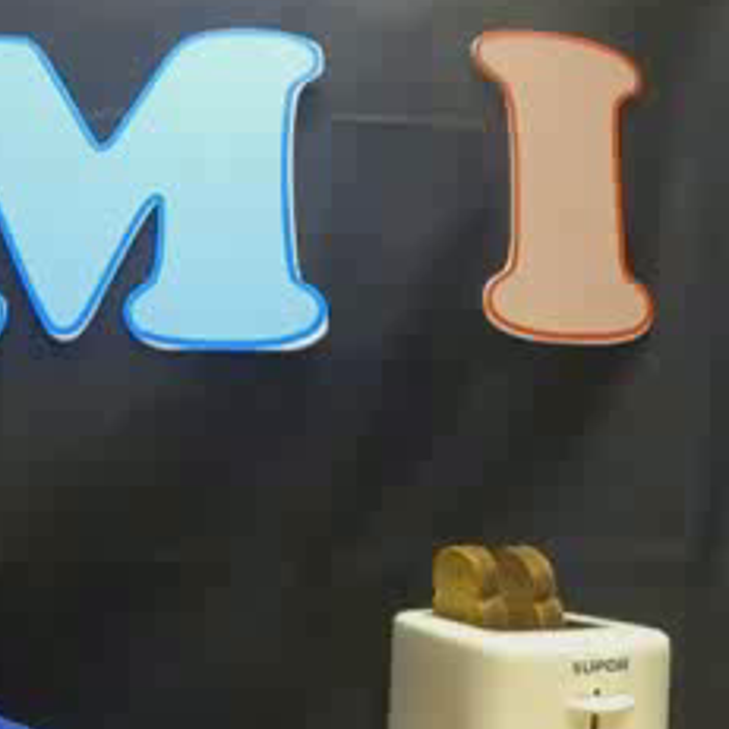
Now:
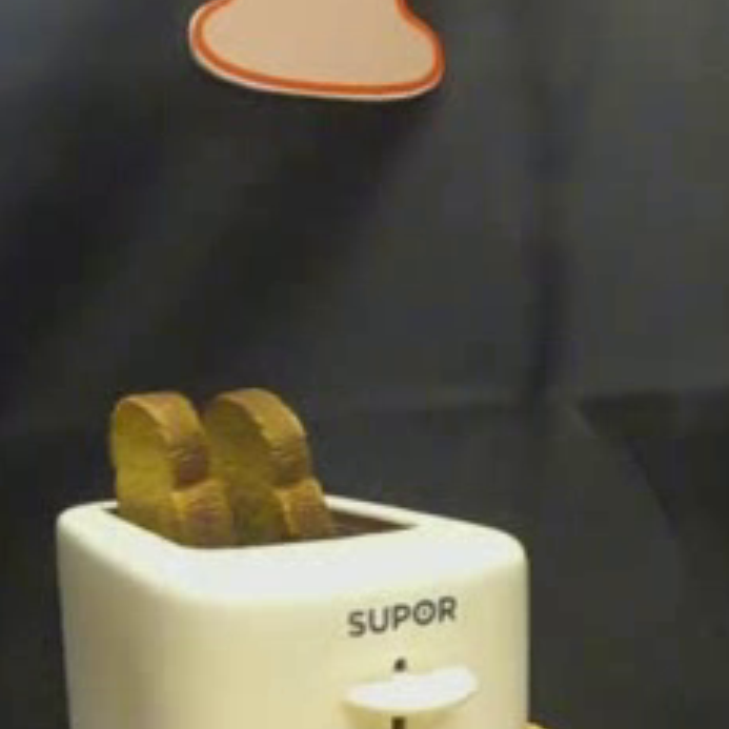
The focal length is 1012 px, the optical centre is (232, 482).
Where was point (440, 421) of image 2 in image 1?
[641, 569]
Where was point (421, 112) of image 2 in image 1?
[636, 348]
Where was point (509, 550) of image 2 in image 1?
[661, 638]
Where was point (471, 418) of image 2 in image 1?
[662, 568]
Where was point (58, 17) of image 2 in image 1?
[398, 281]
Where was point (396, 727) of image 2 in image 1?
[593, 723]
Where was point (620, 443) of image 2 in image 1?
out of view
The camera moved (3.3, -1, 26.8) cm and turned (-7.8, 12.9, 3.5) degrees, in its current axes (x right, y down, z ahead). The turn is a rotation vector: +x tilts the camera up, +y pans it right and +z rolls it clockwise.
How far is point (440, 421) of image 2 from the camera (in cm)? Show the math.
In image 1: (641, 569)
Lens distortion: too large to triangulate
Depth ≈ 54.4 cm
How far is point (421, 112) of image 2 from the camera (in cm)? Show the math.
In image 1: (636, 348)
Lens distortion: too large to triangulate
Depth ≈ 53.0 cm
